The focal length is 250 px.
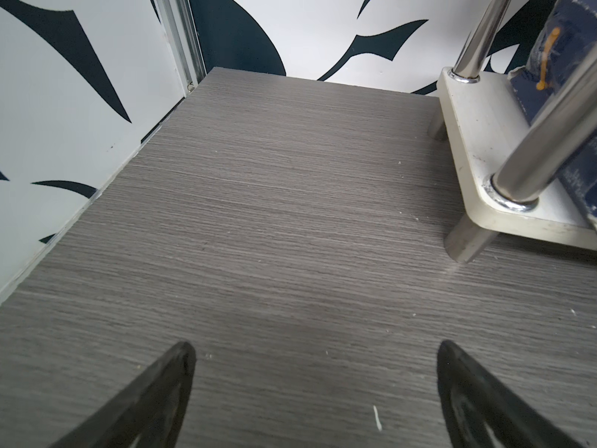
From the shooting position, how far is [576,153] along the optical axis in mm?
116

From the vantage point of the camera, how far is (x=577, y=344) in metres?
0.159

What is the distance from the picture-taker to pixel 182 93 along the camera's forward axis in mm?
435

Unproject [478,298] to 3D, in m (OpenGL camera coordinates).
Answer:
(0.131, -0.051, -0.177)

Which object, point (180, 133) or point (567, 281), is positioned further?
point (180, 133)

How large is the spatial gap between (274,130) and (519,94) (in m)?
0.247

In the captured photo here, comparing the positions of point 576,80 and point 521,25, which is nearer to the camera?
point 576,80

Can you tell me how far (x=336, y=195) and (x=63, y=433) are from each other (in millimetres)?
221

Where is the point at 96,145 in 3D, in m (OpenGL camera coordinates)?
(-0.234, 0.087, -0.304)

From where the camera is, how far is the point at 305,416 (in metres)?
0.139

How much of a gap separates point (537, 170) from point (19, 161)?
39.2 centimetres

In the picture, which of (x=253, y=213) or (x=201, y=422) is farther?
(x=253, y=213)

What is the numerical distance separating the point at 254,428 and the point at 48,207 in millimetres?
284

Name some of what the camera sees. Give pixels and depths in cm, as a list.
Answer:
- chrome shelf post (549,148): 11.8 cm

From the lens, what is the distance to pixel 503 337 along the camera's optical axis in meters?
0.162

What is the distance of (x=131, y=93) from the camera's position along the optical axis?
33.8 centimetres

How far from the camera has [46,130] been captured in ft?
0.829

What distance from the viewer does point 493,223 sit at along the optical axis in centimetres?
14.7
